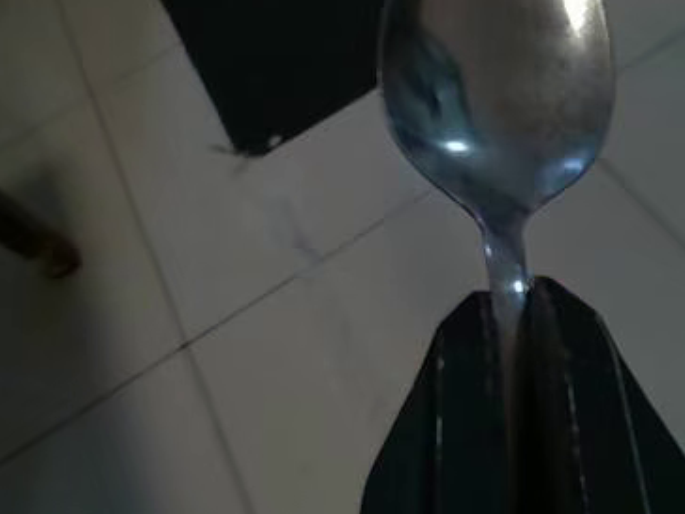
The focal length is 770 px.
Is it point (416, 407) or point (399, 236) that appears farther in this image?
point (399, 236)

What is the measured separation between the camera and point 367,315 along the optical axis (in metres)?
0.899

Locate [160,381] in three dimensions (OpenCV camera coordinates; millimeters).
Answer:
(-211, 146, 972)

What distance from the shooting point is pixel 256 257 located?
101.3 centimetres

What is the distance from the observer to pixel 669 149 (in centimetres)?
84.9

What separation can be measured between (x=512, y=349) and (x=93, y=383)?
0.987 meters

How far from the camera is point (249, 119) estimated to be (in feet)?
3.789

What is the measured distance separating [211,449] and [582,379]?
33.90 inches

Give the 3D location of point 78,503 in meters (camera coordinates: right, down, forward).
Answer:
(-0.292, 0.276, 0.937)

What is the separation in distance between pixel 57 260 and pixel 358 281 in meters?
0.442

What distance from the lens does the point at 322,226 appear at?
993mm

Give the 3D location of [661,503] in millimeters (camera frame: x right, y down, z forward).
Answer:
(29, 22, 68)

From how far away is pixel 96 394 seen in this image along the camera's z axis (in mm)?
1000

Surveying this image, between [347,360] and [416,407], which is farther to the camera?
[347,360]

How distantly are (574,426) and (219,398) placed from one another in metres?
0.882

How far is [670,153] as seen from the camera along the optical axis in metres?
0.845

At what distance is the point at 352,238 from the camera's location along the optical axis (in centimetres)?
96.4

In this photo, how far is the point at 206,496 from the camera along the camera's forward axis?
2.876 feet

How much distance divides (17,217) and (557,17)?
1048 mm

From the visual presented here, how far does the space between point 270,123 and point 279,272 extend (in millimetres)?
259

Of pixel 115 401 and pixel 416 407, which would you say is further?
pixel 115 401
